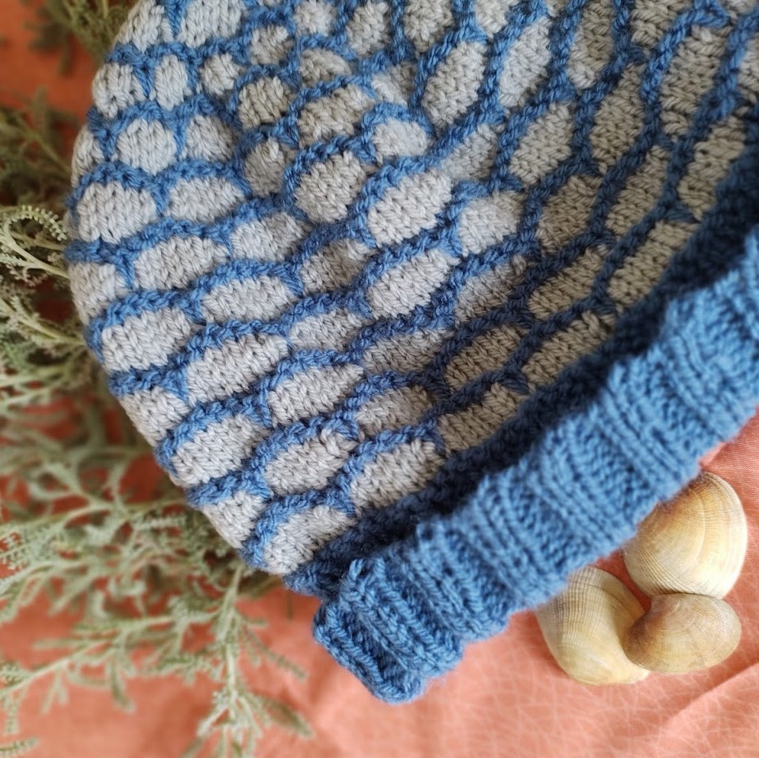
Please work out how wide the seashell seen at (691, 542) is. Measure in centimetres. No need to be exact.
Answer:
roughly 4 cm
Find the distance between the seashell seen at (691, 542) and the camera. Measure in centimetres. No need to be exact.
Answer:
roughly 28 cm
